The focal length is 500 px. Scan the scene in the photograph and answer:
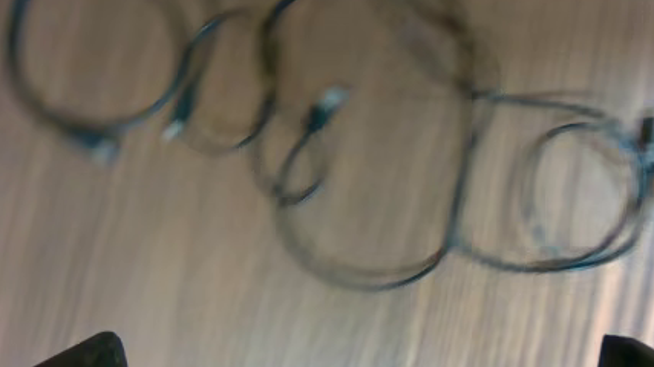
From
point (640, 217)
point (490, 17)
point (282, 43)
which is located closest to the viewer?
point (640, 217)

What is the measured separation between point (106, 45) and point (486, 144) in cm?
30.4

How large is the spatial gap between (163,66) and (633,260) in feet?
1.173

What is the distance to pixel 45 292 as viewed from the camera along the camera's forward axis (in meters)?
0.412

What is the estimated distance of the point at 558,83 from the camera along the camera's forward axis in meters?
0.309

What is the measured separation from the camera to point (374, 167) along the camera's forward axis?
1.118 ft

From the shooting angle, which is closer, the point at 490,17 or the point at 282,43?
the point at 490,17

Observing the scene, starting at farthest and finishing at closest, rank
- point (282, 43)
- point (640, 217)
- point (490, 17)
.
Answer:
1. point (282, 43)
2. point (490, 17)
3. point (640, 217)

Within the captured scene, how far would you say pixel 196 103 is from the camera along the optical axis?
1.251ft

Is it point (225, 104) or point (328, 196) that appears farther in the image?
point (225, 104)

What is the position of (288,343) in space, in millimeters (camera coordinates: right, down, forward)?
(-26, 112, 354)

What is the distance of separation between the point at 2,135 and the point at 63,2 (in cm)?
12.1

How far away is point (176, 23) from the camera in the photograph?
38.9 centimetres

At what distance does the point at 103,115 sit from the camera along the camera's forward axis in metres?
0.404

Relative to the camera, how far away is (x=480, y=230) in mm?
319

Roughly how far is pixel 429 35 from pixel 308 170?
0.125 m

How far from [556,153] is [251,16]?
23.7 centimetres

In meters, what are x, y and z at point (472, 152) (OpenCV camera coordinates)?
(0.097, -0.021, 0.323)

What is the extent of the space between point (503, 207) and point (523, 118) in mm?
59

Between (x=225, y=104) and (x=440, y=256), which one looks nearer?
(x=440, y=256)

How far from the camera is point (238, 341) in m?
0.364

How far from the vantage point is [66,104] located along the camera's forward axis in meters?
0.414

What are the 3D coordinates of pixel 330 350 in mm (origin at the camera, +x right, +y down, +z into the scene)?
(3, 116, 345)
